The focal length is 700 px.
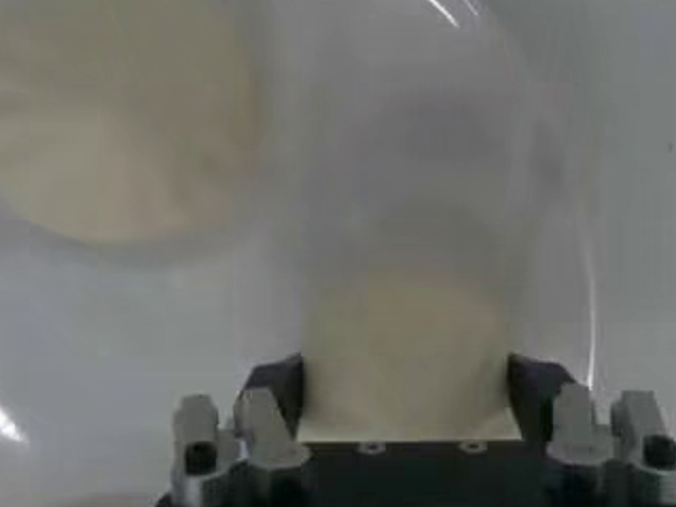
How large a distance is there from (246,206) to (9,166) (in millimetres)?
79

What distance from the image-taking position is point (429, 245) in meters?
0.234

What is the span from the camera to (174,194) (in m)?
0.242

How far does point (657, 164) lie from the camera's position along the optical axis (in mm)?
253

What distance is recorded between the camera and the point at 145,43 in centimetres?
21.7

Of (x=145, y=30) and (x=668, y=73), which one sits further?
(x=668, y=73)

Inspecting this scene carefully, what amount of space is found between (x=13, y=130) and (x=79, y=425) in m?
0.104

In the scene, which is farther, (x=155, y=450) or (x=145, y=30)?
(x=155, y=450)

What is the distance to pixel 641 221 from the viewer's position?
0.838ft

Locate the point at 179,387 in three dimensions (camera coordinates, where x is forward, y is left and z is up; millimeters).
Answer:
(253, 56, -47)

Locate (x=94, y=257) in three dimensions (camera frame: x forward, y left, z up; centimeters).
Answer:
(24.2, 8.3, -0.1)

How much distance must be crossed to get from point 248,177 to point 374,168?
4.6cm

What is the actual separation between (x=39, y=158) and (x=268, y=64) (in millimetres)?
83

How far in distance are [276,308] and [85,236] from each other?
2.74 inches

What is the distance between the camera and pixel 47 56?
231 mm

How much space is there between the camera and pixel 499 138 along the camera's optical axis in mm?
226

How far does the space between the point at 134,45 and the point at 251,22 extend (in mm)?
42

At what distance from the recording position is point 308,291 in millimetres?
253

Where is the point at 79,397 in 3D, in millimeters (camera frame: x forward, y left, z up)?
(252, 90, -50)

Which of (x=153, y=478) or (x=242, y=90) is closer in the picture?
(x=242, y=90)

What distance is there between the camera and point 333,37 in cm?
21.4
